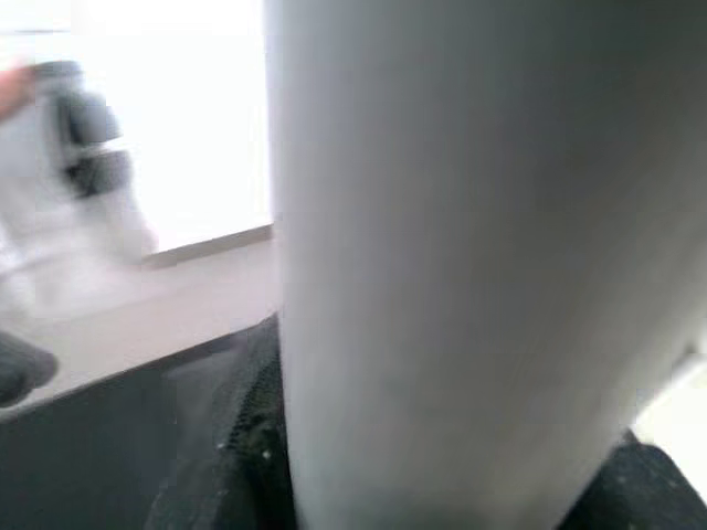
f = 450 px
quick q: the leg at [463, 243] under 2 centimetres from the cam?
Nope.

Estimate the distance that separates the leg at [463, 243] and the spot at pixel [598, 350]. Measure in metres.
I'd say 0.02 metres.

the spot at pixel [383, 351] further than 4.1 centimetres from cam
Yep.

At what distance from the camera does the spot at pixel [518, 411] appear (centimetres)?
Around 6 centimetres.

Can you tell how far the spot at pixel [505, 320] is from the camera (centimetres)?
About 5 centimetres.

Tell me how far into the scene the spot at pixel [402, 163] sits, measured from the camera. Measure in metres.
About 0.04 metres from the camera.

